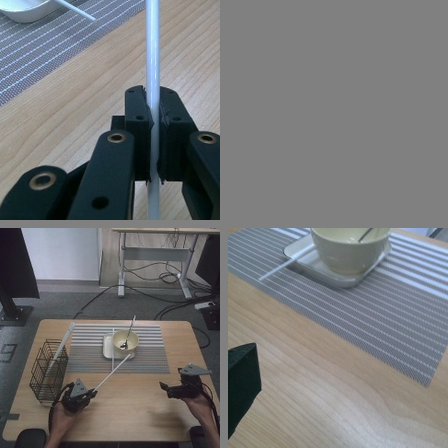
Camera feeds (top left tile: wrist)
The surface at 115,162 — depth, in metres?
approximately 0.064 m
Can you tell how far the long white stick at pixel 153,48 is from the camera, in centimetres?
approximately 8.9 cm
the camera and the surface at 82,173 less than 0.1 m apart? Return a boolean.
true
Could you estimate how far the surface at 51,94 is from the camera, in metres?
approximately 0.192 m
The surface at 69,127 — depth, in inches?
approximately 6.8 in
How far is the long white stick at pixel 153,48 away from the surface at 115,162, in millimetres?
approximately 51 mm
